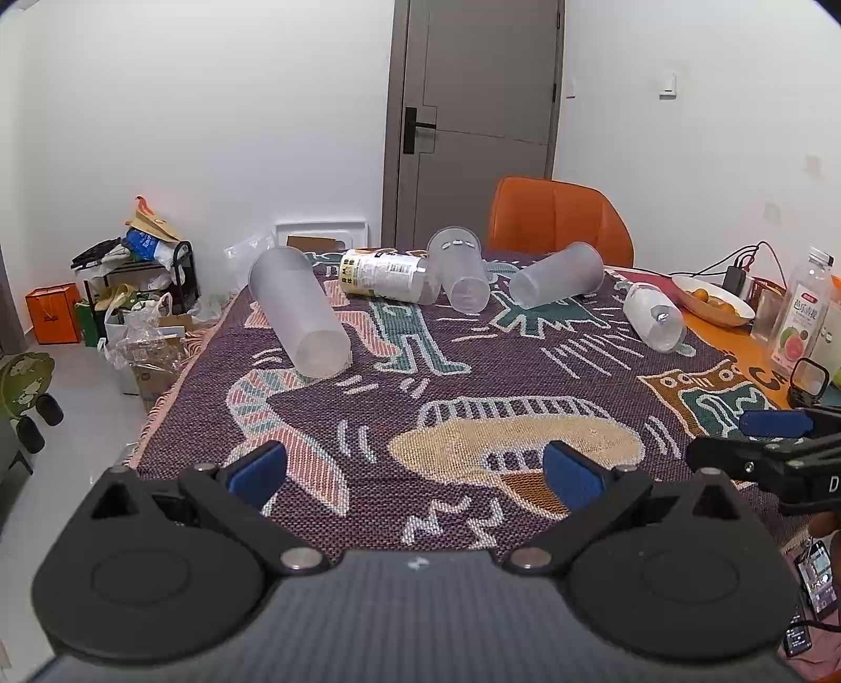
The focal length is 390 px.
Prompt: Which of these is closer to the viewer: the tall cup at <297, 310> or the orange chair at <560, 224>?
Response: The tall cup is the nearer one.

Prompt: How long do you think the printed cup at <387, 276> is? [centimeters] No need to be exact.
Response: Looks like 13 cm.

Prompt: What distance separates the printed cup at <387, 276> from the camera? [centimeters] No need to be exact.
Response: 48 cm, roughly.

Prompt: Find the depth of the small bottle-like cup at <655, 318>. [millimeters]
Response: Somewhere near 431 mm.

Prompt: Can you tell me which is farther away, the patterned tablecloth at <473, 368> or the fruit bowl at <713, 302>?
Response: It would be the fruit bowl.

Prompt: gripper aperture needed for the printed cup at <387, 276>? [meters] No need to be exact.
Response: I'd estimate 0.06 m.

